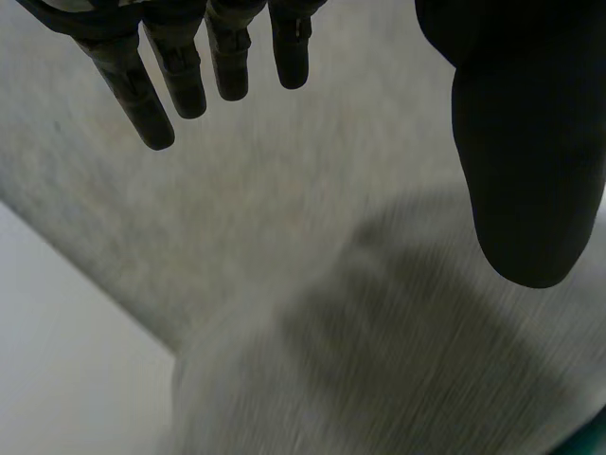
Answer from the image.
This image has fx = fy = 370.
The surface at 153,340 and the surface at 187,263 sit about 12 cm from each other.
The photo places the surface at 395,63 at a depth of 53 cm.
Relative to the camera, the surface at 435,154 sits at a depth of 55 cm.
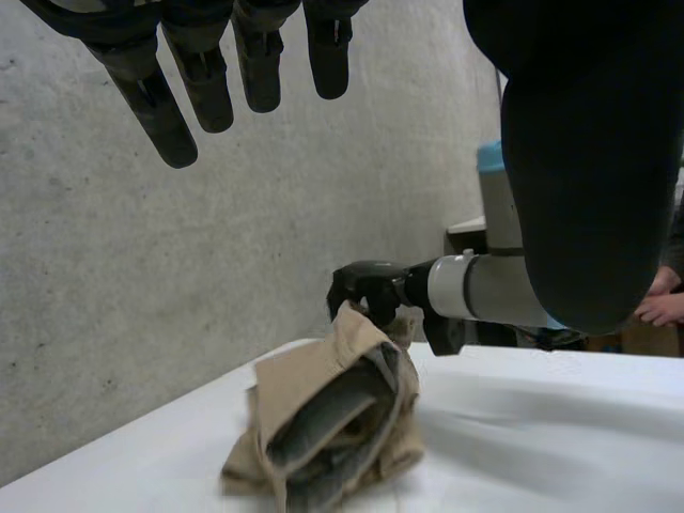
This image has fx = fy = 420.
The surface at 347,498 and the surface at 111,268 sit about 53 cm from each other.
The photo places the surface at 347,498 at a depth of 41 cm.
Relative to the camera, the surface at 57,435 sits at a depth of 61 cm.
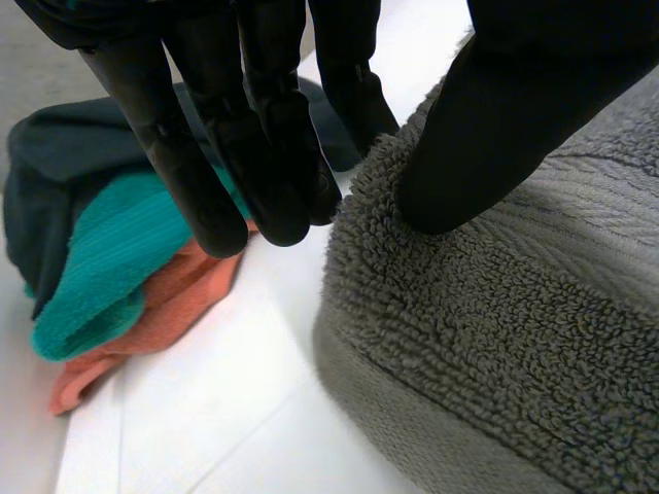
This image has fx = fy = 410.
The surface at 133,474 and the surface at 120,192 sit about 19 cm from each other.
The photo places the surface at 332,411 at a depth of 20 cm.
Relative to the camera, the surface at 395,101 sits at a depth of 35 cm.
